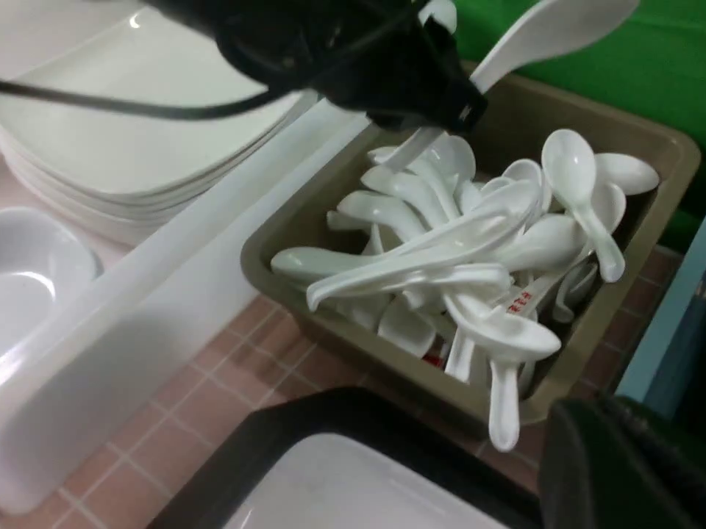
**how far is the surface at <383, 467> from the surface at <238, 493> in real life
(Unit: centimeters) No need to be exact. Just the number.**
9

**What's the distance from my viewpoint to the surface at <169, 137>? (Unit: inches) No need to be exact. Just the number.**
22

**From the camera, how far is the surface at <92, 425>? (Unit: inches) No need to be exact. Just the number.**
17

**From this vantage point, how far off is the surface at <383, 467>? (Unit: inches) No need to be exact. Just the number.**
17

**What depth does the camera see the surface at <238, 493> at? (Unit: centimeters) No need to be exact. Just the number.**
41

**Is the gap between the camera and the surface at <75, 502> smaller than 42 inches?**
yes

